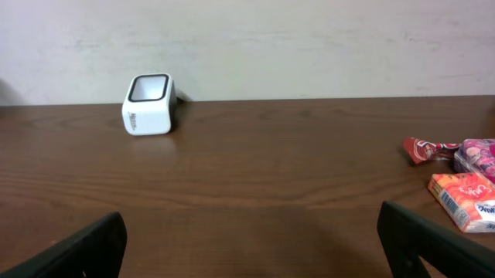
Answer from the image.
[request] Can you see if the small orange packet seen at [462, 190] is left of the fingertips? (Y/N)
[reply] N
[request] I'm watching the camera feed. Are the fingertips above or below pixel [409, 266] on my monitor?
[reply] above
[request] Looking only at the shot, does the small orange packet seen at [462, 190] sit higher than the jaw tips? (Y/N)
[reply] Y
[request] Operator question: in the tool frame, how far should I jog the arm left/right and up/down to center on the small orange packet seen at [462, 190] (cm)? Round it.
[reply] 25 cm right, 11 cm down
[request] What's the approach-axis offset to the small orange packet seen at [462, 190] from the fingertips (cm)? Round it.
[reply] 17 cm
